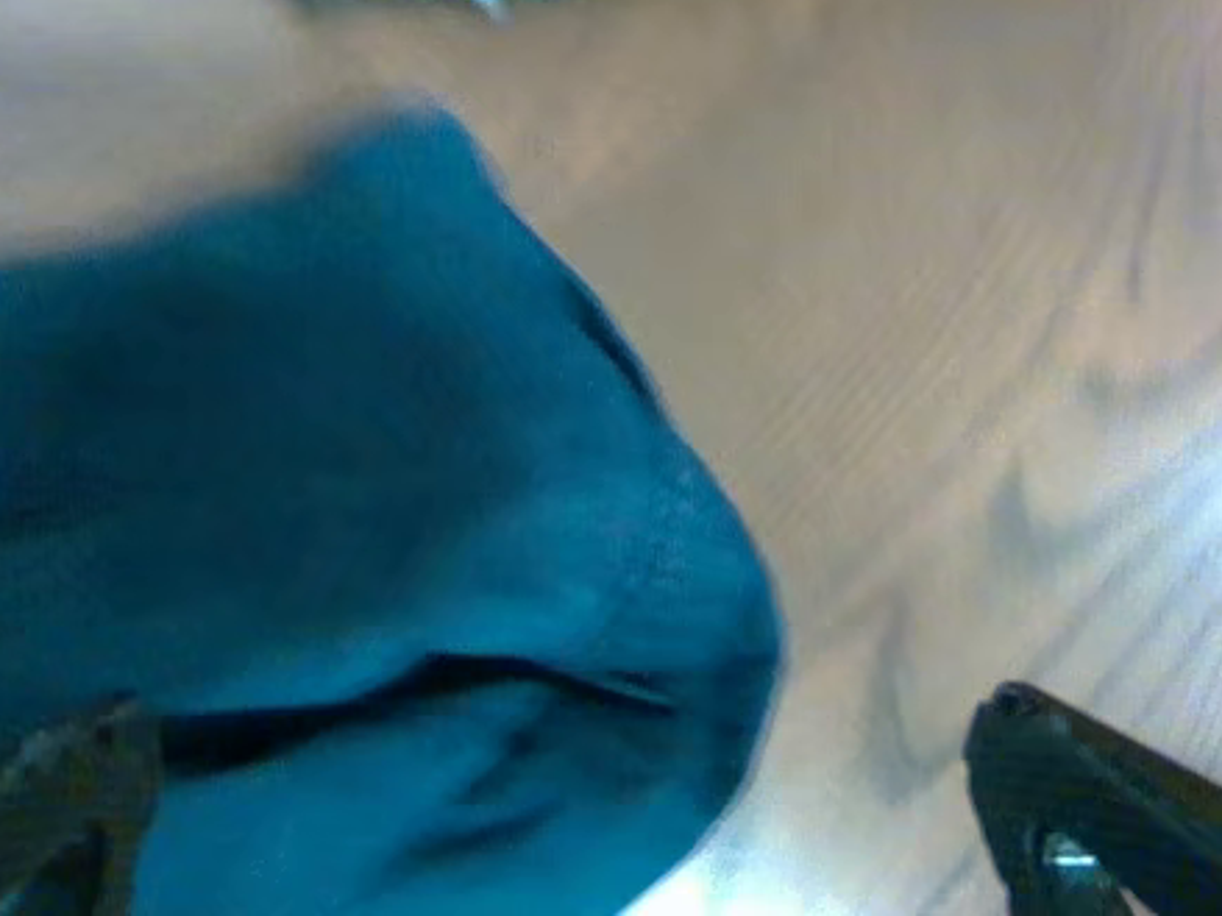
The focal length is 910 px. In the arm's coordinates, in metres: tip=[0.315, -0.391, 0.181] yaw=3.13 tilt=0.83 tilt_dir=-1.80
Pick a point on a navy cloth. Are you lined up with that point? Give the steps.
Navy cloth: pixel (254, 469)
Going straight down, the gripper lands at: (424, 738)
Gap right in the image ≈ -0.056 m
Gap up in the image ≈ 0.077 m
Image right, in the arm's axes = (cos(yaw), sin(yaw)) = (cos(3.13), sin(3.13)) = (-1.000, 0.012)
Image up, in the arm's axes = (-sin(yaw), cos(yaw)) = (-0.012, -1.000)
Move = gap right · image right + gap up · image up = -0.056 · (-1.000, 0.012) + 0.077 · (-0.012, -1.000) = (0.055, -0.078) m
New position = tip + move = (0.315, -0.391) + (0.055, -0.078) = (0.370, -0.469) m
Length of the move = √(0.055² + (-0.078)²) = 0.095 m
Lined up (within 0.02 m)? 0.095 ≥ 0.02, so no
